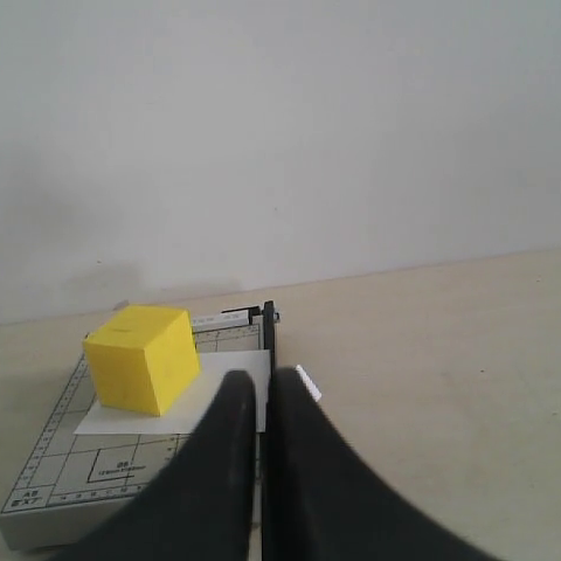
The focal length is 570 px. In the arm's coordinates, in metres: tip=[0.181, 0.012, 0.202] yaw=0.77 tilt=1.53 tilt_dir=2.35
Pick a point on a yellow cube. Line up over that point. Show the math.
Yellow cube: at (142, 357)
Spot straight below the gripper: below the image
Gap right in the image ~ -0.111 m
Gap up in the image ~ 0.265 m
Image right, in the arm's axes = (cos(yaw), sin(yaw)) = (cos(0.77), sin(0.77)) = (0.718, 0.696)
Image up, in the arm's axes = (-sin(yaw), cos(yaw)) = (-0.696, 0.718)
Move = gap right * image right + gap up * image up = -0.111 * (0.718, 0.696) + 0.265 * (-0.696, 0.718) = (-0.264, 0.113) m
Target = tip + move = (0.181, 0.012) + (-0.264, 0.113) = (-0.083, 0.125) m
Length of the move = sqrt((-0.264)**2 + 0.113**2) = 0.287 m
Already lined up (within 0.02 m)? 0.287 >= 0.02, so no
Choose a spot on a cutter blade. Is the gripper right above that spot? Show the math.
Cutter blade: at (268, 339)
Spot straight below the gripper: below the image
Gap right in the image ~ -0.022 m
Gap up in the image ~ 0.353 m
Image right, in the arm's axes = (cos(yaw), sin(yaw)) = (cos(0.77), sin(0.77)) = (0.718, 0.696)
Image up, in the arm's axes = (-sin(yaw), cos(yaw)) = (-0.696, 0.718)
Move = gap right * image right + gap up * image up = -0.022 * (0.718, 0.696) + 0.353 * (-0.696, 0.718) = (-0.261, 0.238) m
Target = tip + move = (0.181, 0.012) + (-0.261, 0.238) = (-0.080, 0.250) m
Length of the move = sqrt((-0.261)**2 + 0.238**2) = 0.353 m
Lined up (within 0.02 m)? 0.353 >= 0.02, so no
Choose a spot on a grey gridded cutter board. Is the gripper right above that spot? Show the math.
Grey gridded cutter board: at (77, 468)
Spot straight below the gripper: below the image
Gap right in the image ~ -0.161 m
Gap up in the image ~ 0.220 m
Image right, in the arm's axes = (cos(yaw), sin(yaw)) = (cos(0.77), sin(0.77)) = (0.718, 0.696)
Image up, in the arm's axes = (-sin(yaw), cos(yaw)) = (-0.696, 0.718)
Move = gap right * image right + gap up * image up = -0.161 * (0.718, 0.696) + 0.220 * (-0.696, 0.718) = (-0.269, 0.046) m
Target = tip + move = (0.181, 0.012) + (-0.269, 0.046) = (-0.088, 0.058) m
Length of the move = sqrt((-0.269)**2 + 0.046**2) = 0.273 m
Lined up (within 0.02 m)? 0.273 >= 0.02, so no
